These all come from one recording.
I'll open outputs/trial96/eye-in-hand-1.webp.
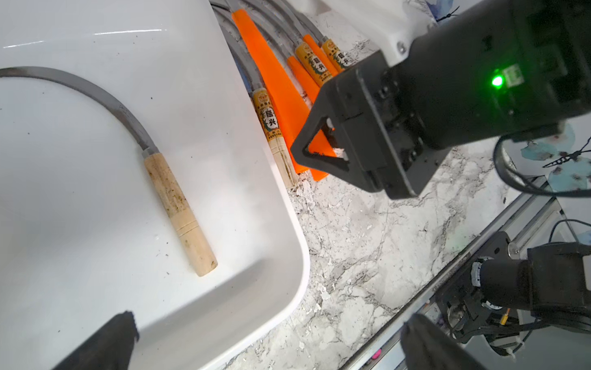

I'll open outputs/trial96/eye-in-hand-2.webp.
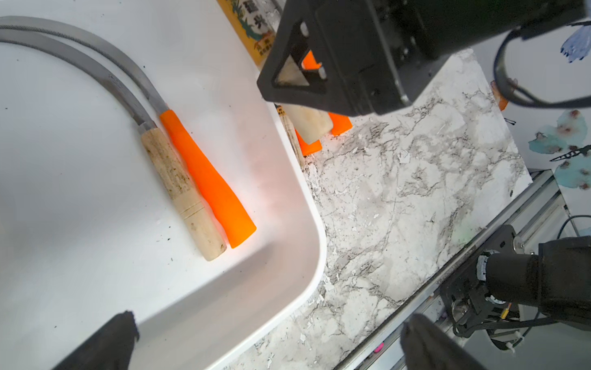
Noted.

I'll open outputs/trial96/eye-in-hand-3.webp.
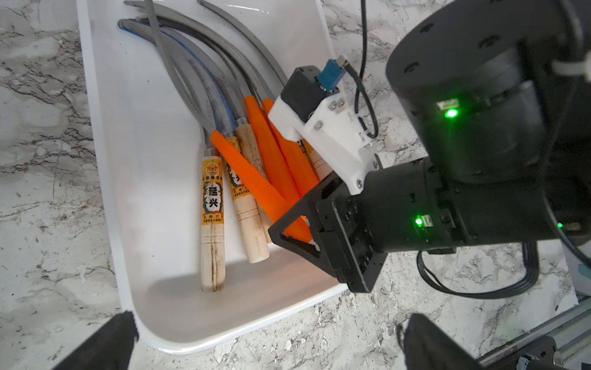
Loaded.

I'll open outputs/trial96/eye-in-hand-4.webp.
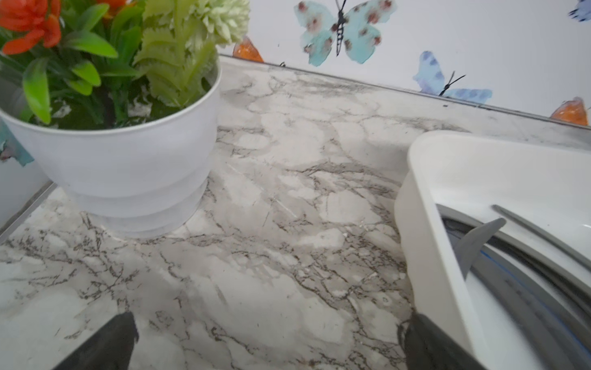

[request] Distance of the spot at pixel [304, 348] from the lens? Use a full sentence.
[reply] Along the camera's viewing axis, the spot at pixel [304, 348] is 18.7 centimeters out.
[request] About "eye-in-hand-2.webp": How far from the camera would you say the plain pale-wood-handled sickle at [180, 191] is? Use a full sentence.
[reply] The image puts the plain pale-wood-handled sickle at [180, 191] at a depth of 24.5 centimeters.
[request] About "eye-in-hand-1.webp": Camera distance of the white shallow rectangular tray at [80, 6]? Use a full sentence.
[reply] The white shallow rectangular tray at [80, 6] sits 24.8 centimeters from the camera.
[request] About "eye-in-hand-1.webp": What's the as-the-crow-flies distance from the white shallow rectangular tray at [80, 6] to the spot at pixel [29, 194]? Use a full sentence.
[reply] Between the white shallow rectangular tray at [80, 6] and the spot at pixel [29, 194], the distance is 18.5 centimeters.
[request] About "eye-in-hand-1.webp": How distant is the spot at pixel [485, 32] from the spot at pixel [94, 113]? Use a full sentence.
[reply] The spot at pixel [94, 113] and the spot at pixel [485, 32] are 32.8 centimeters apart.
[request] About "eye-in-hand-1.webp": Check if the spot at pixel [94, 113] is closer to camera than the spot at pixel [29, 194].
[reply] No
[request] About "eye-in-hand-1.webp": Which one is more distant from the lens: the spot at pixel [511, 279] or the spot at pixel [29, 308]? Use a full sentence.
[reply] Of the two, the spot at pixel [511, 279] and the spot at pixel [29, 308], the farther is the spot at pixel [511, 279].
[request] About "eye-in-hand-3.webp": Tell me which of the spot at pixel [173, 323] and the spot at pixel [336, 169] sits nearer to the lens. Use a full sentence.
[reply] For the spot at pixel [173, 323] versus the spot at pixel [336, 169], closer to the camera is the spot at pixel [336, 169].
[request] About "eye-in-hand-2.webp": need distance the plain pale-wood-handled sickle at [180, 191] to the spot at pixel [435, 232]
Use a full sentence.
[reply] The 3D distance between the plain pale-wood-handled sickle at [180, 191] and the spot at pixel [435, 232] comes to 36.7 centimeters.
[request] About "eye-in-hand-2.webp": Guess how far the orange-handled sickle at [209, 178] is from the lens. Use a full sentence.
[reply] Relative to the camera, the orange-handled sickle at [209, 178] sits at a depth of 26.7 centimeters.
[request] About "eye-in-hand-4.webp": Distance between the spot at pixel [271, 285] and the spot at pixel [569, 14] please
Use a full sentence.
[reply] Between the spot at pixel [271, 285] and the spot at pixel [569, 14], the distance is 51.0 centimeters.
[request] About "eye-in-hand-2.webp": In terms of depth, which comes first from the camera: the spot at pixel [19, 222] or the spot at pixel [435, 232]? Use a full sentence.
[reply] Comparing how far the spot at pixel [19, 222] and the spot at pixel [435, 232] are from the camera, the nearer is the spot at pixel [19, 222].
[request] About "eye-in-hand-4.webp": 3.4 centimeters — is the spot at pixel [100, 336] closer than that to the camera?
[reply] No
